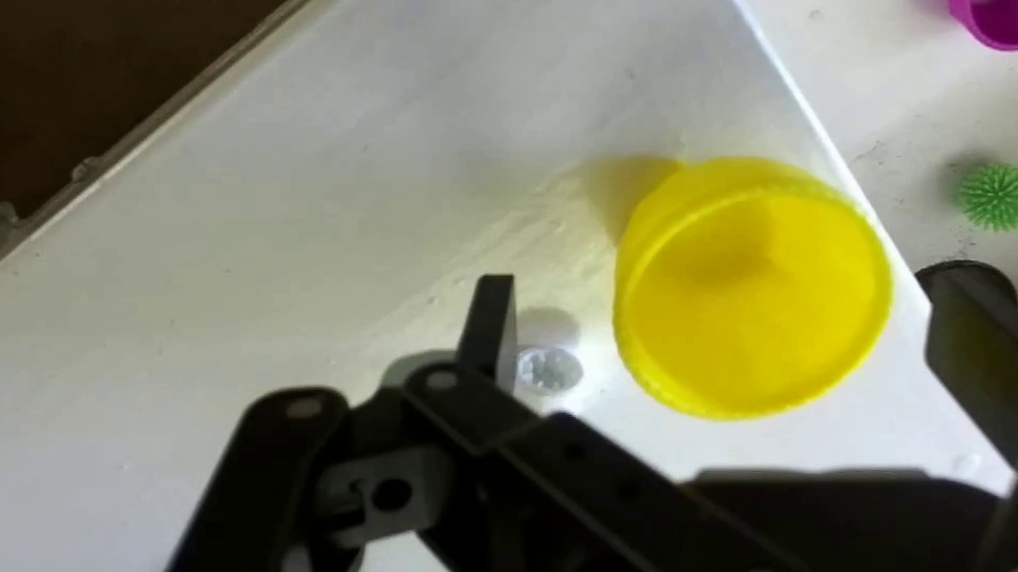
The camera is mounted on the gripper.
Question: Do you know how wide the yellow bowl is?
A) 9.9 cm B) 5.4 cm
Answer: B) 5.4 cm

